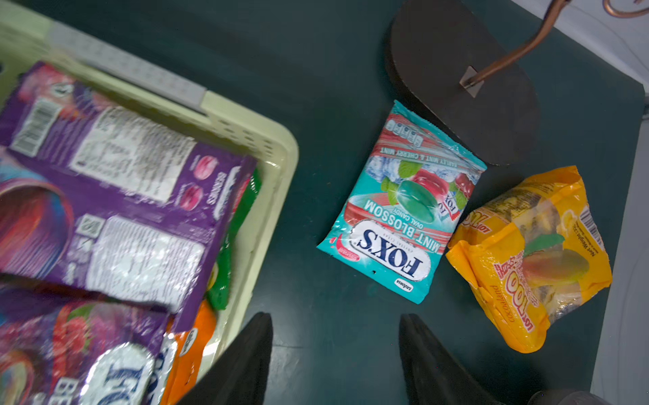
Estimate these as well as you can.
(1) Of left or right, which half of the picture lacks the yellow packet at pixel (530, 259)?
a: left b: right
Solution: a
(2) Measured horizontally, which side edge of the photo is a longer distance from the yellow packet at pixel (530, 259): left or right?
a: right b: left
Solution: b
